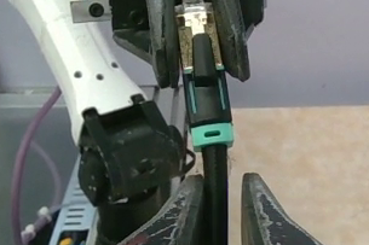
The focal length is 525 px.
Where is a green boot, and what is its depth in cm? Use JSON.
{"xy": [209, 135], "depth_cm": 13.5}
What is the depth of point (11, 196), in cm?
58.6
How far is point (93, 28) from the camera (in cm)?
49.2
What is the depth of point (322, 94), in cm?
82.2
